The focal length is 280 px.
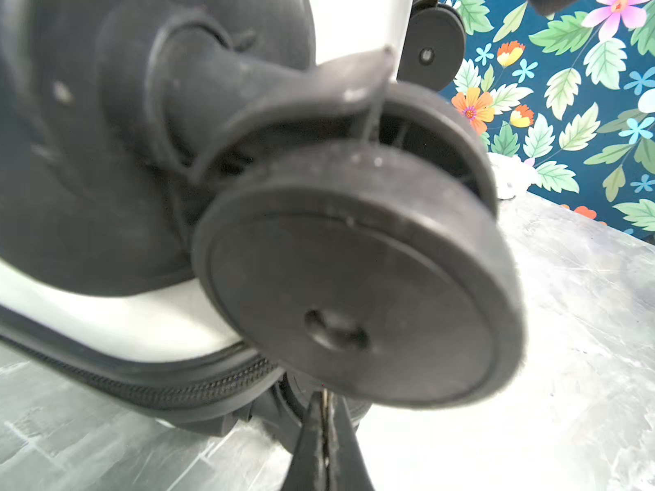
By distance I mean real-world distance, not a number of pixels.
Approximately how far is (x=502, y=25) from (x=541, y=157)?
0.22 m

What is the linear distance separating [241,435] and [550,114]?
60.9cm

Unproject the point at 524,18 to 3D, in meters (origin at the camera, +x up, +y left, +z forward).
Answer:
(0.336, -0.312, 0.432)

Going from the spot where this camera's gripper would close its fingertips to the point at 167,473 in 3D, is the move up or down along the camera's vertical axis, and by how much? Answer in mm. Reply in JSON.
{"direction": "down", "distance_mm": 71}

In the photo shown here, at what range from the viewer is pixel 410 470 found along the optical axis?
0.17 metres

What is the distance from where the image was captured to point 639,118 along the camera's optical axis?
0.40 metres

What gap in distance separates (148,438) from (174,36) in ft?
0.67

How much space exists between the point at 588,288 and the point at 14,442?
20.82 inches

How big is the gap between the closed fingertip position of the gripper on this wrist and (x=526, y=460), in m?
0.19

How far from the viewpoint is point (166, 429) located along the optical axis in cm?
17.2

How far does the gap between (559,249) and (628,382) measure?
182 millimetres

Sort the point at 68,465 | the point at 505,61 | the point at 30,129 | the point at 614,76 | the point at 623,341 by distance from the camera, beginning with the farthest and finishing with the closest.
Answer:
the point at 505,61, the point at 614,76, the point at 623,341, the point at 68,465, the point at 30,129

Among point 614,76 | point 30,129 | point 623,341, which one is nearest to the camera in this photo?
point 30,129

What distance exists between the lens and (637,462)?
19.5 cm

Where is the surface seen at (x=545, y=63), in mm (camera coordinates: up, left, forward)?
(274, -352, 437)

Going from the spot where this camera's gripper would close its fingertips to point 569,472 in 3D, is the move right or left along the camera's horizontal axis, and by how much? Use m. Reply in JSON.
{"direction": "right", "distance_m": 0.166}

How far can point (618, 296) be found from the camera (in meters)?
0.33

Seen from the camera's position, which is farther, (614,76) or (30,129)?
(614,76)

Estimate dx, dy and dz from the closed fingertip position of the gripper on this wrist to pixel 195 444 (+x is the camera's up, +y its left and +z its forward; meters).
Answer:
(-0.063, 0.082, 0.075)

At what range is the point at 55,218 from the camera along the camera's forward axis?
0.06 meters

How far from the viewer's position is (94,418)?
0.563 feet

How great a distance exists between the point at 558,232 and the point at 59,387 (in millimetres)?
578

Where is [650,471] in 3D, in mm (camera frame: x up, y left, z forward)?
(-152, -233, 192)

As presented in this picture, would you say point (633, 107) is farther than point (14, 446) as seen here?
Yes

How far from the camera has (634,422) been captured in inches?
8.49

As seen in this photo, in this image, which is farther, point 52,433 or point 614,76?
point 614,76

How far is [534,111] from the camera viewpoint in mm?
470
